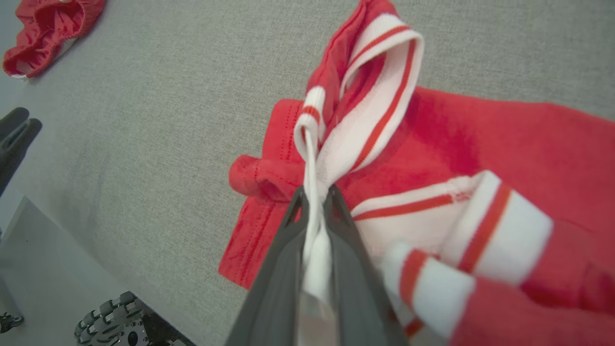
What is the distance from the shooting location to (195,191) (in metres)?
0.188

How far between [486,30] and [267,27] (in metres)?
0.165

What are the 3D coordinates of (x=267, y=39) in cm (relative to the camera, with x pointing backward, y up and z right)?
(-20.1, 11.3, -3.4)

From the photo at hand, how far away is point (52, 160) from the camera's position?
0.280 metres

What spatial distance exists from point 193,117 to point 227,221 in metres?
0.099

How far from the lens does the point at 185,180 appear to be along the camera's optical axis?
19.4 centimetres

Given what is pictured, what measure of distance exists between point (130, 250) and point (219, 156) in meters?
0.122

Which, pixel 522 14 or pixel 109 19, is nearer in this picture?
pixel 522 14

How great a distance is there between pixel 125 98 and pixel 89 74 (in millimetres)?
104

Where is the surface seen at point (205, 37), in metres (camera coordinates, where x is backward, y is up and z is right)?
(-0.229, 0.132, -0.099)

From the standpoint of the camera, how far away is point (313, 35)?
18.7 centimetres

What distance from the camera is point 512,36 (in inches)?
5.62

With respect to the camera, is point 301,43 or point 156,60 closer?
point 301,43

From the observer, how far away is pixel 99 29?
0.315 metres

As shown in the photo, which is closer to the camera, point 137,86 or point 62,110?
point 137,86

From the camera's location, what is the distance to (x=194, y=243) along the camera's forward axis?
181 millimetres

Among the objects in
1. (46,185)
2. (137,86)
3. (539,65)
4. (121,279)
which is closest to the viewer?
(539,65)

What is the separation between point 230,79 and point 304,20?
0.259 feet

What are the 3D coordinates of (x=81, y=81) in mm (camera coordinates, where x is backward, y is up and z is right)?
(-291, 115, -287)

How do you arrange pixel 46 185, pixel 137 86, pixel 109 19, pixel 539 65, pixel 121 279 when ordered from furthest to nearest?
1. pixel 109 19
2. pixel 46 185
3. pixel 137 86
4. pixel 121 279
5. pixel 539 65

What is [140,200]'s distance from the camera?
0.210 meters

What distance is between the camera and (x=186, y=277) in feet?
0.595

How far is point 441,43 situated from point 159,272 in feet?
0.894
